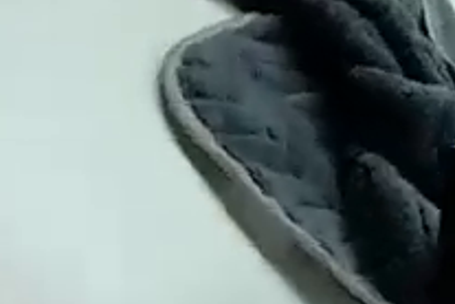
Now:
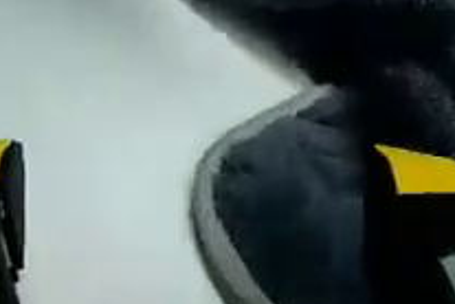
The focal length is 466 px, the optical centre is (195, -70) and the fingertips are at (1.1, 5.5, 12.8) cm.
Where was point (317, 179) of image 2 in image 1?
[259, 78]
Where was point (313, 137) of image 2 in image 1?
[251, 48]
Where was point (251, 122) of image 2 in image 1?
[198, 33]
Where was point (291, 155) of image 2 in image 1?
[235, 58]
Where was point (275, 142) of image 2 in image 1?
[220, 48]
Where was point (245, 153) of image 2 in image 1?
[197, 51]
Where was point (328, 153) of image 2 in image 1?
[265, 61]
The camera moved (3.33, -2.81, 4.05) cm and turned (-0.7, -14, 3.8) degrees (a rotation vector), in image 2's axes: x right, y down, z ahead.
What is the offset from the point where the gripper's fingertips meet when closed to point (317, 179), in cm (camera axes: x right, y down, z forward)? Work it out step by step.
Match in image 1: (259, 78)
Lens distortion: too large to triangulate
Estimated depth ~ 13.7 cm
Right of the camera ~ 4.1 cm
Down from the camera ~ 8.4 cm
From the fingertips = (right, down, depth) - fingertips = (4.1, 8.4, 13.7) - (1.1, 5.5, 12.8) = (3.0, 2.9, 0.9) cm
Would closing now pinch that exact spot? no
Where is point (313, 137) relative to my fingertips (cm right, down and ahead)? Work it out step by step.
Match in image 1: (251, 48)
Lens distortion: too large to triangulate
Estimated depth ~ 15.2 cm
Right of the camera ~ 4.2 cm
Down from the camera ~ 7.4 cm
From the fingertips = (right, down, depth) - fingertips = (4.2, 7.4, 15.2) - (1.1, 5.5, 12.8) = (3.1, 1.9, 2.4) cm
Would closing now pinch that exact spot? no
